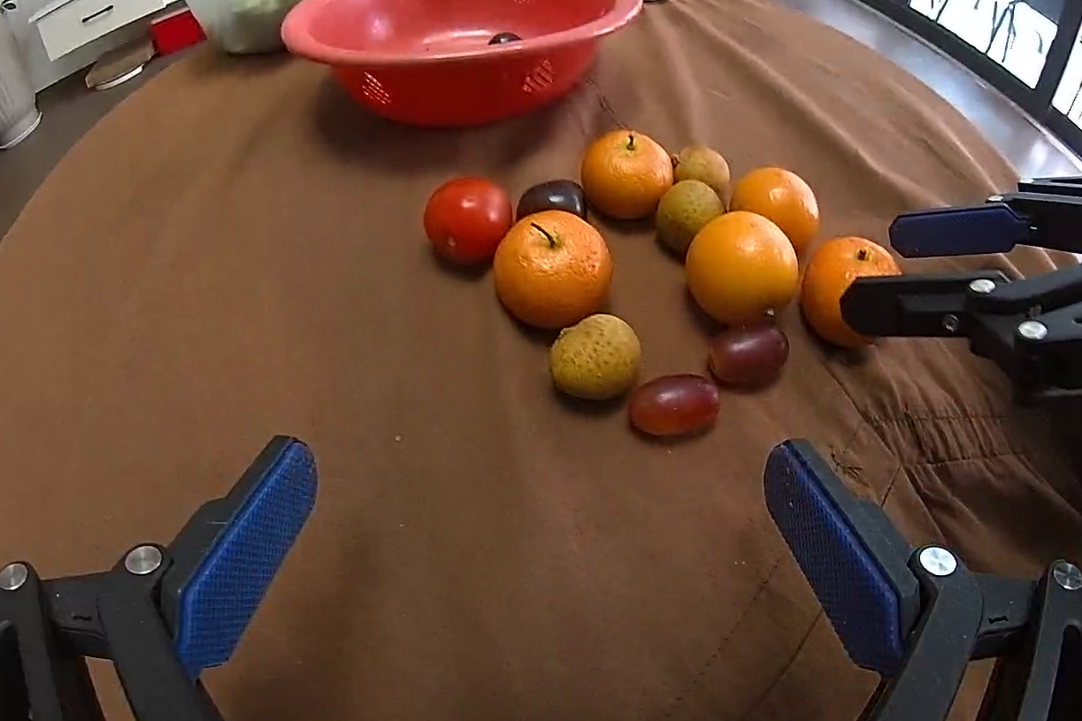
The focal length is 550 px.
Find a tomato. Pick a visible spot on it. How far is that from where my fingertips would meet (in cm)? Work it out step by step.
Where the fingertips would meet: at (540, 433), depth: about 13.1 cm
Tomato: at (469, 213), depth: about 20.0 cm
Ahead = object depth - fingertip depth = 20.0 - 13.1 = 6.9 cm
Right of the fingertips: about -2.6 cm
Down from the fingertips: about -6.4 cm
Total distance = sqrt(ahead^2 + right^2 + down^2) = sqrt(6.9^2 + (-2.6)^2 + (-6.4)^2) = 9.8 cm
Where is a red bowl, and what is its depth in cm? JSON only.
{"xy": [405, 34], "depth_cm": 30.6}
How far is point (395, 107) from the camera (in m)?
0.244
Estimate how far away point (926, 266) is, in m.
0.184
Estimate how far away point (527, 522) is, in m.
0.142
